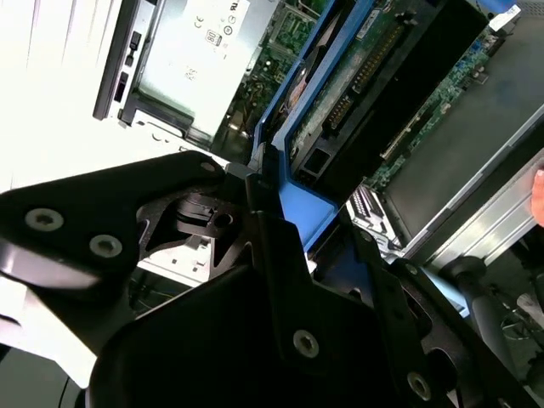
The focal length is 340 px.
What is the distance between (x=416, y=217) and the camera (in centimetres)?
37.8

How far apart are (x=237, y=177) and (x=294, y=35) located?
12.76 inches

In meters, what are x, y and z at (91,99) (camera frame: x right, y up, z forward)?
(-0.150, 0.087, 0.279)

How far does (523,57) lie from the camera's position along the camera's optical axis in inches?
13.69

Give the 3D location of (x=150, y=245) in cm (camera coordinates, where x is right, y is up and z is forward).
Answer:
(-3.5, -1.3, 9.8)

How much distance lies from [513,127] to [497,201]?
27.2 cm

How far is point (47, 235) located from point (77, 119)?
0.48 metres

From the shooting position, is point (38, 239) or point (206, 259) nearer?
point (38, 239)

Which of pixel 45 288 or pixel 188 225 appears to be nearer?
pixel 45 288

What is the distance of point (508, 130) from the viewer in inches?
11.94

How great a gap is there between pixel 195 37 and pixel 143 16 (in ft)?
0.13

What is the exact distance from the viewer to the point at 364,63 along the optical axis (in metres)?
0.12

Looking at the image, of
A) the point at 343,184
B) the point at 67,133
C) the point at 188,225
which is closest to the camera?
the point at 188,225

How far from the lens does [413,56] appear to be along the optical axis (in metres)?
0.11

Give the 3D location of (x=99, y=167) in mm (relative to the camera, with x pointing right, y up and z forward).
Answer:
(-262, 53, 510)

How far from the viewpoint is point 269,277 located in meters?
0.08

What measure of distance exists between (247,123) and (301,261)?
1.173 feet

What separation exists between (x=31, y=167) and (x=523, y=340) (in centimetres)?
224.1

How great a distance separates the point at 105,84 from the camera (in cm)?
27.3

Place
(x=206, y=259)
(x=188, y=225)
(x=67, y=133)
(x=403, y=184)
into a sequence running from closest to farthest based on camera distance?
1. (x=188, y=225)
2. (x=403, y=184)
3. (x=67, y=133)
4. (x=206, y=259)

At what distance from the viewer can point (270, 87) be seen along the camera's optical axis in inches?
16.46

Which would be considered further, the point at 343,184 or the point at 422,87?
the point at 343,184

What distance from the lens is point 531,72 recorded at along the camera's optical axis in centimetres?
32.3
